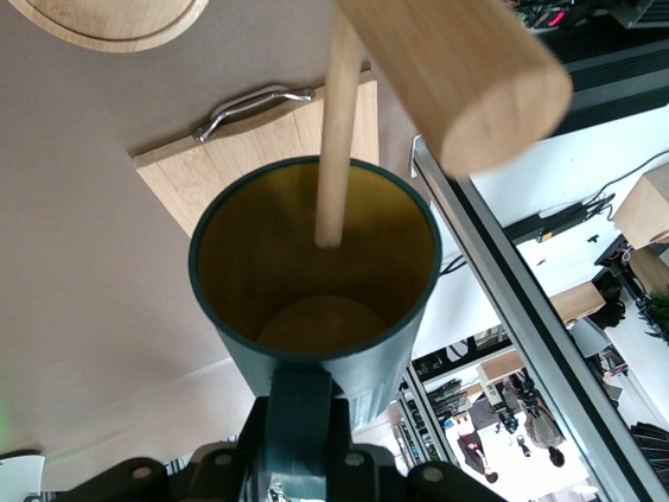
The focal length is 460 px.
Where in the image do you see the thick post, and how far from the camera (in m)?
[451, 68], 0.074 m

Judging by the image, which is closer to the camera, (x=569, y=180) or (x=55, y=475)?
(x=569, y=180)

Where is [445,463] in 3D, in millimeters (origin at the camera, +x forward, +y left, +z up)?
(111, -27, -52)

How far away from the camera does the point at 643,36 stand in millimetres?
500

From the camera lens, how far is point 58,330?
62.5cm

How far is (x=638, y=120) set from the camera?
29.51 inches

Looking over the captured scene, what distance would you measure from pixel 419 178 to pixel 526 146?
561mm

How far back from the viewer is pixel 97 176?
16.93 inches

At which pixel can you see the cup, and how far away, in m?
(314, 275), 0.212 m

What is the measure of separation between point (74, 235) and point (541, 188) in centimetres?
74.2

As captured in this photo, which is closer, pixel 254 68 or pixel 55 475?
pixel 254 68

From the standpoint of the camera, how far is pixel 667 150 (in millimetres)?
899

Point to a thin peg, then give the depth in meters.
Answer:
(339, 132), 0.133 meters

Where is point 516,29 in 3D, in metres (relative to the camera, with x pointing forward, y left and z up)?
(0.075, -0.029, 0.036)

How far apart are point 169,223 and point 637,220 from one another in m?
1.00

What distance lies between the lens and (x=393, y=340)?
0.444 feet

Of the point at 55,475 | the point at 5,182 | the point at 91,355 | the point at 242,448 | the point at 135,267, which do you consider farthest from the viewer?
the point at 55,475

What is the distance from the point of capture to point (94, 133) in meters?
0.39

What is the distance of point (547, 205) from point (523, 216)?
0.05 meters

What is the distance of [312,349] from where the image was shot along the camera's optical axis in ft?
0.69
